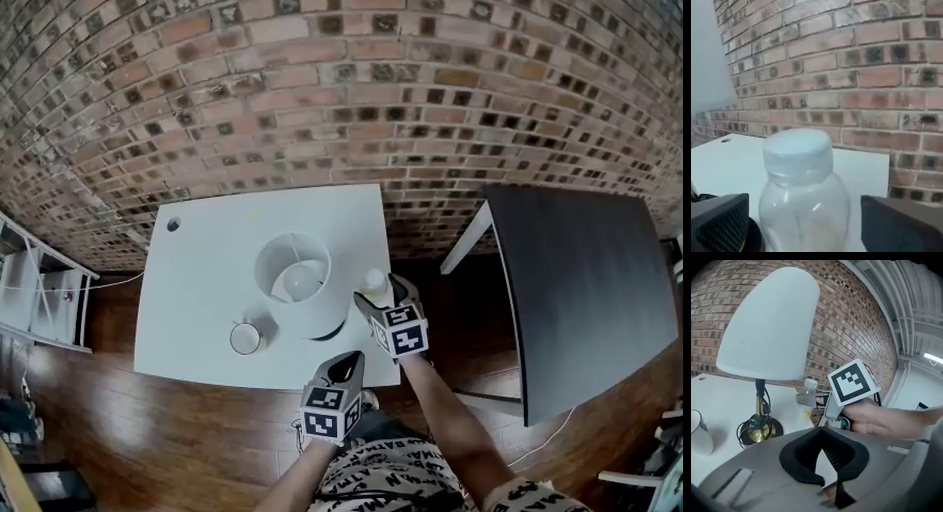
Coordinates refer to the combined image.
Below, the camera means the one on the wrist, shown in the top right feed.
If I'm looking through this camera, how far away is the spot at column 841, row 96?
(A) 0.439 metres
(B) 0.298 metres
Answer:
A
closest to cam between the spot at column 908, row 56 and the spot at column 722, row 70?
(A) the spot at column 908, row 56
(B) the spot at column 722, row 70
Answer:
B
In this image, which is closer: the spot at column 894, row 100 or the spot at column 830, row 83?
(A) the spot at column 894, row 100
(B) the spot at column 830, row 83
Answer:
A
The spot at column 861, row 17 closer than the spot at column 822, row 78?
(A) Yes
(B) No
Answer:
A
